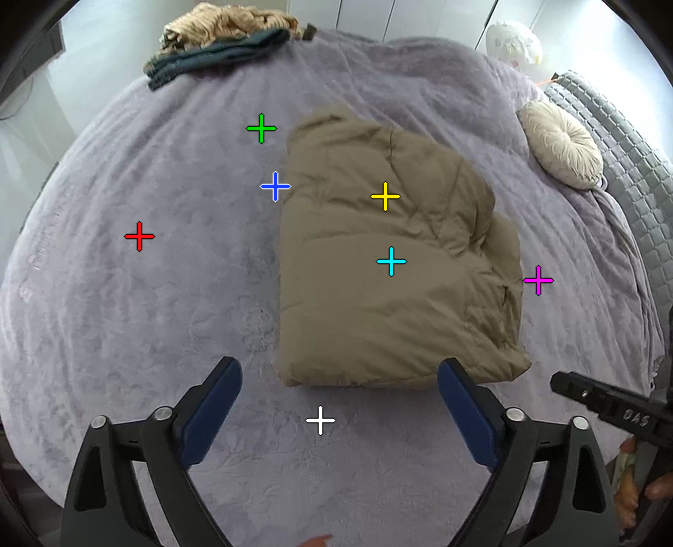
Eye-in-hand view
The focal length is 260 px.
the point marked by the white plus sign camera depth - 25.4 cm
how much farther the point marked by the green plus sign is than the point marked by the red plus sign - 11.9 cm
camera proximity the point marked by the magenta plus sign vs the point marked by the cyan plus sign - The point marked by the cyan plus sign
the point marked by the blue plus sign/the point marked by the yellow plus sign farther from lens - The point marked by the blue plus sign
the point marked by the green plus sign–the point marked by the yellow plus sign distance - 33.2 cm
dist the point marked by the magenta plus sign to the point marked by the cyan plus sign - 38.1 cm
